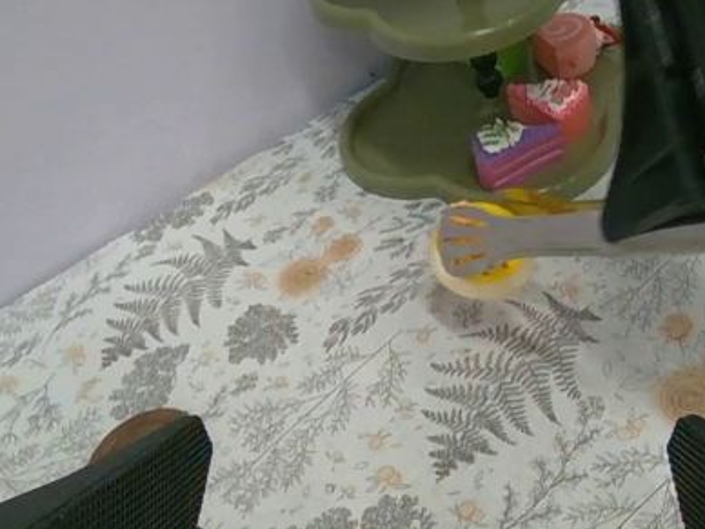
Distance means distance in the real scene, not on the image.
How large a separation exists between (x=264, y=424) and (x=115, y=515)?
1.456 feet

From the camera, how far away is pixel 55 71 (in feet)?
2.142

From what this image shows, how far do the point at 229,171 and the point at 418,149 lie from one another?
0.188 m

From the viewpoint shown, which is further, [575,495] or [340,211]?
[340,211]

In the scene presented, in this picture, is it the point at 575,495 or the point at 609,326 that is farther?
the point at 609,326

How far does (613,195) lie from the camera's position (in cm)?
34.4

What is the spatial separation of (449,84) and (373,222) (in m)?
0.174

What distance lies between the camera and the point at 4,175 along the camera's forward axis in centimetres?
67.5

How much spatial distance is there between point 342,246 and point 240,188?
0.145 meters

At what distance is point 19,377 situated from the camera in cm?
65.7

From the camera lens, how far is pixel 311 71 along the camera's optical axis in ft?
2.509

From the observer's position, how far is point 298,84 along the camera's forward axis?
0.767m

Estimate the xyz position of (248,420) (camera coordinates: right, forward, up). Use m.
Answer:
(-0.071, 0.550, -0.109)

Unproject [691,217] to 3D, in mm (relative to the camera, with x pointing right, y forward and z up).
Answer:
(145, 321, 21)

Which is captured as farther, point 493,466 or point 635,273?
point 635,273

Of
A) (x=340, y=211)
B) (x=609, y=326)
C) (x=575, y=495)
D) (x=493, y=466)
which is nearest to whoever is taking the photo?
(x=575, y=495)

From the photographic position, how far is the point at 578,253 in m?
0.400

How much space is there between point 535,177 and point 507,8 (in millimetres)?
136

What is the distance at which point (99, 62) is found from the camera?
666 mm

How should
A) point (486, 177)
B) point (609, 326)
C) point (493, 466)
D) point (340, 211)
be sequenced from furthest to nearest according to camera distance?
1. point (340, 211)
2. point (486, 177)
3. point (609, 326)
4. point (493, 466)

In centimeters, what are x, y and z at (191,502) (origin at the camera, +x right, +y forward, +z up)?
(-2.8, 13.9, -4.2)

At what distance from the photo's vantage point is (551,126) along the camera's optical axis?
2.006 feet

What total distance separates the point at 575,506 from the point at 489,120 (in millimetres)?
362
